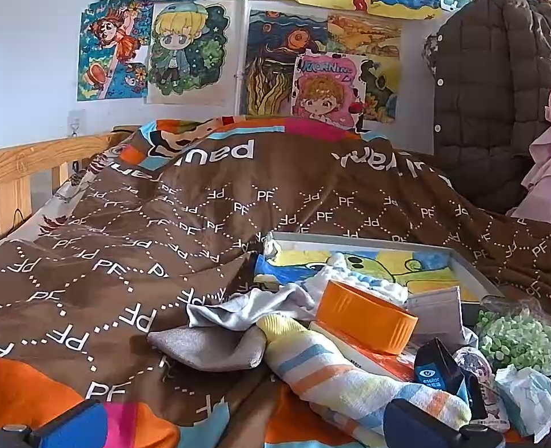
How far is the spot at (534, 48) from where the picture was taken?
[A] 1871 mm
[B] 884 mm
[B] 884 mm
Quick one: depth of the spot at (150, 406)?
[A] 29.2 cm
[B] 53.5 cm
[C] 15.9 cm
[A] 29.2 cm
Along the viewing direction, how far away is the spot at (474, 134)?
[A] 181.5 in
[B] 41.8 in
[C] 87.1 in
[B] 41.8 in
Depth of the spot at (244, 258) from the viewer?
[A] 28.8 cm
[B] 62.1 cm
[B] 62.1 cm
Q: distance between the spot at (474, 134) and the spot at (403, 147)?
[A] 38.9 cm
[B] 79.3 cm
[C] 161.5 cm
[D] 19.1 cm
[A] 38.9 cm
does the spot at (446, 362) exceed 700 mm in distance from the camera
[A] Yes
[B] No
[B] No
